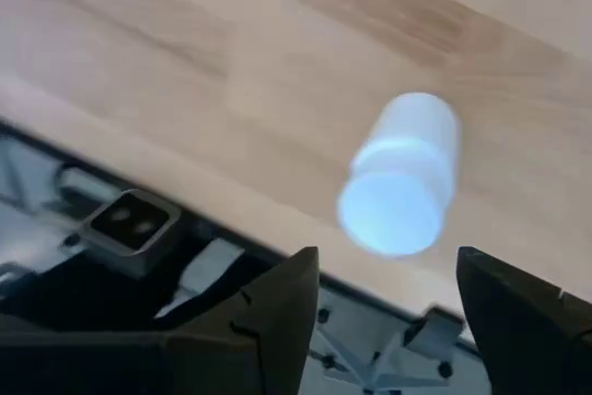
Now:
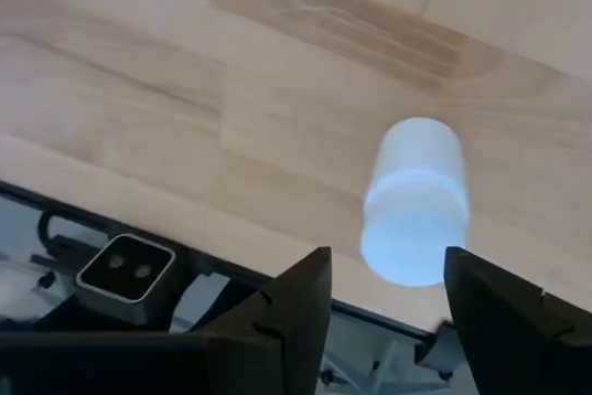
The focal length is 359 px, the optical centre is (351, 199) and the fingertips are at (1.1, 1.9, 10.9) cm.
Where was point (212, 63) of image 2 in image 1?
[220, 23]
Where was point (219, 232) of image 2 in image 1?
[219, 195]
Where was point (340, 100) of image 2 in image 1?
[341, 70]
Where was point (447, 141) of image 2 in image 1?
[443, 117]
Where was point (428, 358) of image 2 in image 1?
[415, 342]
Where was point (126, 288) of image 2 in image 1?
[129, 238]
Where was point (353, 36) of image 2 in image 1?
[359, 5]
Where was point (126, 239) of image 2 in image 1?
[131, 196]
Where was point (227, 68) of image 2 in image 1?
[234, 29]
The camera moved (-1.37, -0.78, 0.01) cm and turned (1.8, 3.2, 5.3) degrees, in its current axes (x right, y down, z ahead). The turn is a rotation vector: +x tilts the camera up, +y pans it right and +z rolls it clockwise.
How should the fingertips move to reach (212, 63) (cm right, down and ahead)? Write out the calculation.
Match in image 1: (220, 23)
Lens distortion: small
Without the rotation = (220, 23) rotated by (-1.8, -3.2, -5.3) degrees = (183, 47)
Disparity in x = 183 - 212 = -29 px
Pixels from centre = 183 - 351 = -168 px
Depth = (focal length · move right - pixels from centre · move ahead) / disparity = (359 · (-1.37) - (-168) · 0.01) / (-29) = (-491.83 - (-1.68)) / (-29) = -490.15 / (-29) = 16.9 cm
Right of the camera = (x - centre x) · depth / focal length = (212 - 351) · 16.9 / 359 = -6.5 cm
Down from the camera = (y - centre y) · depth / focal length = (63 - 199) · 16.9 / 359 = -6.4 cm
From the fingertips = (right, down, depth) - fingertips = (-6.5, -6.4, 16.9) - (1.1, 1.9, 10.9) = (-7.6, -8.3, 6.0) cm
Would closing now pinch that exact spot? no
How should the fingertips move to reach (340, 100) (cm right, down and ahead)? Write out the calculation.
Match in image 1: (341, 70)
Lens distortion: small
Without the rotation = (341, 70) rotated by (-1.8, -3.2, -5.3) degrees = (310, 84)
Disparity in x = 310 - 340 = -30 px
Pixels from centre = 310 - 351 = -41 px
Depth = (focal length · move right - pixels from centre · move ahead) / disparity = (359 · (-1.37) - (-41) · 0.01) / (-30) = (-491.83 - (-0.41)) / (-30) = -491.42 / (-30) = 16.4 cm
Right of the camera = (x - centre x) · depth / focal length = (340 - 351) · 16.4 / 359 = -0.5 cm
Down from the camera = (y - centre y) · depth / focal length = (100 - 199) · 16.4 / 359 = -4.5 cm
From the fingertips = (right, down, depth) - fingertips = (-0.5, -4.5, 16.4) - (1.1, 1.9, 10.9) = (-1.6, -6.4, 5.5) cm
Would closing now pinch that exact spot? no
